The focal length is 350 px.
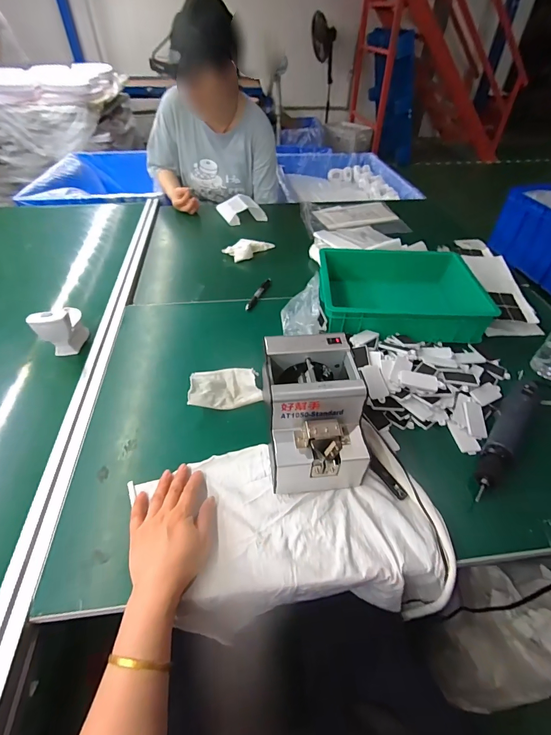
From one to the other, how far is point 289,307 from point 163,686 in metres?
0.616

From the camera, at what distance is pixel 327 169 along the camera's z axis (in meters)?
1.713

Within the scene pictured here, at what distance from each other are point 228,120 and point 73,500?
1.155 meters

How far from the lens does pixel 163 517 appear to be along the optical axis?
1.402 ft

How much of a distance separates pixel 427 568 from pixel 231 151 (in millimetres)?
1280

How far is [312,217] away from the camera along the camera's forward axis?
3.755 feet

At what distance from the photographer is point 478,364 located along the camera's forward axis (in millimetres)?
663

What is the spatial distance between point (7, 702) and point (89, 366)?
0.473 metres

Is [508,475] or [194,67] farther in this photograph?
[194,67]

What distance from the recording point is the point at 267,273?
3.165ft

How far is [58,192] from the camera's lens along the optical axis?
123.8 cm

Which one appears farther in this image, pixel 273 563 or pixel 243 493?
pixel 243 493

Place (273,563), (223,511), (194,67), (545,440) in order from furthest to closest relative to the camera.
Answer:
(194,67), (545,440), (223,511), (273,563)

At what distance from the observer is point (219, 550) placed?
44.4 centimetres

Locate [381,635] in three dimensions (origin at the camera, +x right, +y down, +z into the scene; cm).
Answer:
(18.4, 46.4, 60.4)

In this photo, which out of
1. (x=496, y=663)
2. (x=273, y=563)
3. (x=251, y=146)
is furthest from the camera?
(x=251, y=146)

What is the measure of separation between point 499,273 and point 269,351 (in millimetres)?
708

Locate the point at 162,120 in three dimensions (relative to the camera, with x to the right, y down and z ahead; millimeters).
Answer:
(-368, -808, 1140)

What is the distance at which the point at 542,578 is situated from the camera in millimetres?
722

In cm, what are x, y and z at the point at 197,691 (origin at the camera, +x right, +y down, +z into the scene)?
(-11.4, 46.9, 50.5)

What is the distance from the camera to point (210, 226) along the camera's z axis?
113.6 cm

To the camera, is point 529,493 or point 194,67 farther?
point 194,67

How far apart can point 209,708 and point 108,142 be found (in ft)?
8.534
